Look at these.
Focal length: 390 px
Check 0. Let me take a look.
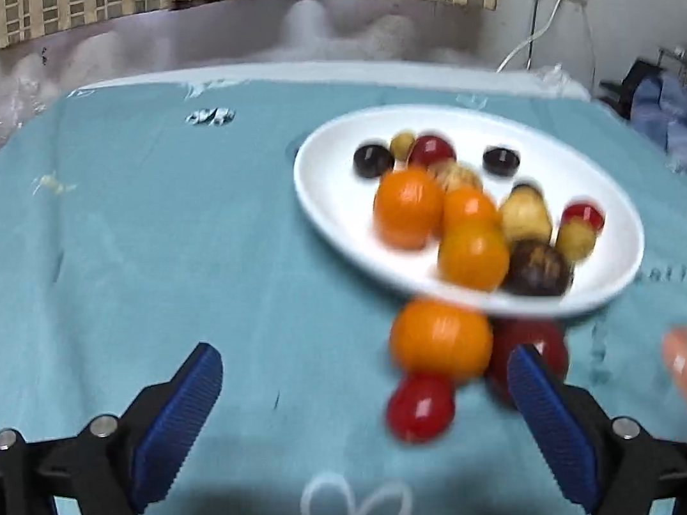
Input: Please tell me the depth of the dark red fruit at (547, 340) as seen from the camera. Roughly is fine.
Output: 15 cm
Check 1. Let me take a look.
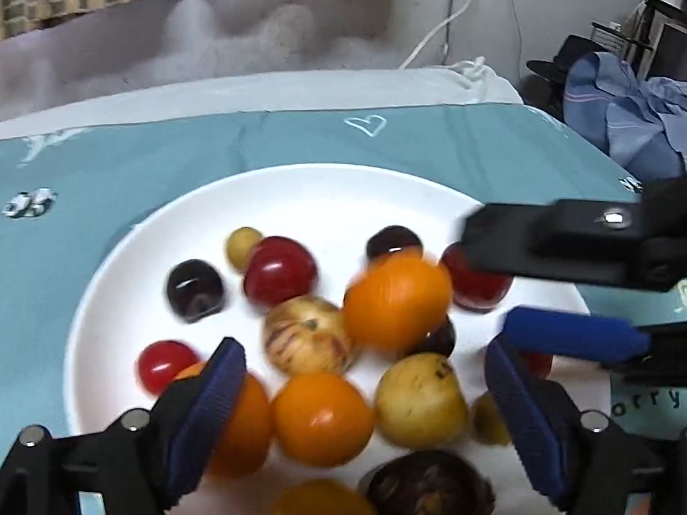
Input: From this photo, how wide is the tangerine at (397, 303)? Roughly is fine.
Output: 5 cm
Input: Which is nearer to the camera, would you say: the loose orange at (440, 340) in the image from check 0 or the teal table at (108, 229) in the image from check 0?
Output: the loose orange
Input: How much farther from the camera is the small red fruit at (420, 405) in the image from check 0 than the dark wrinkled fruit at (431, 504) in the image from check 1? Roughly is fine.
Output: 3 cm
